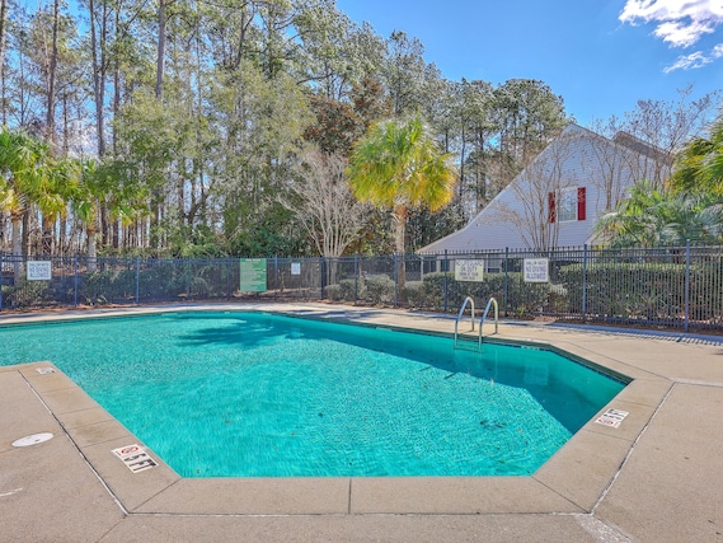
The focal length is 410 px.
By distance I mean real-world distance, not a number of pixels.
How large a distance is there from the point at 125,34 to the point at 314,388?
2476cm

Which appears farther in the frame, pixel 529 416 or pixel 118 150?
pixel 118 150

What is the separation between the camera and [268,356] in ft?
25.8

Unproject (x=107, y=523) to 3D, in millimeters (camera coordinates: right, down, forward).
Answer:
(-1356, 1342, 2195)

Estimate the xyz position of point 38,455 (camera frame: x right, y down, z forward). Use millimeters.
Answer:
(-2368, 1351, 3017)

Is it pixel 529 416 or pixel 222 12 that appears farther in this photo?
pixel 222 12

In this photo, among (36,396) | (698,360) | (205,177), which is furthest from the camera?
(205,177)

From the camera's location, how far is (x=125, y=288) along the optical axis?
51.2 ft

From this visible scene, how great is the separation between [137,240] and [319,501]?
98.3 ft

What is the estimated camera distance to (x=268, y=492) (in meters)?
2.53

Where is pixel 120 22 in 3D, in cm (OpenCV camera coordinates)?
(-1305, -1347, 2224)

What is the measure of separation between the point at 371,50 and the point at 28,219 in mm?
22497

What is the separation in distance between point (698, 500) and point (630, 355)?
4452 mm

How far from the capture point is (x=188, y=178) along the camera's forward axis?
1851 cm

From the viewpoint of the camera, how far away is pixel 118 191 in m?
16.5

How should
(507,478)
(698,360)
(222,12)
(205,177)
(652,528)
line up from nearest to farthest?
(652,528) → (507,478) → (698,360) → (205,177) → (222,12)

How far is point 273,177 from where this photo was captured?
796 inches

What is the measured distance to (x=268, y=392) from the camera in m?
5.82

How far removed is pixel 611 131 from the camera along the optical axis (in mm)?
16074

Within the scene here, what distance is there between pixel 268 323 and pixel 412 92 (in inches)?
880

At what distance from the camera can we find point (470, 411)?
496 cm

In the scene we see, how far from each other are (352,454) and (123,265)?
590 inches
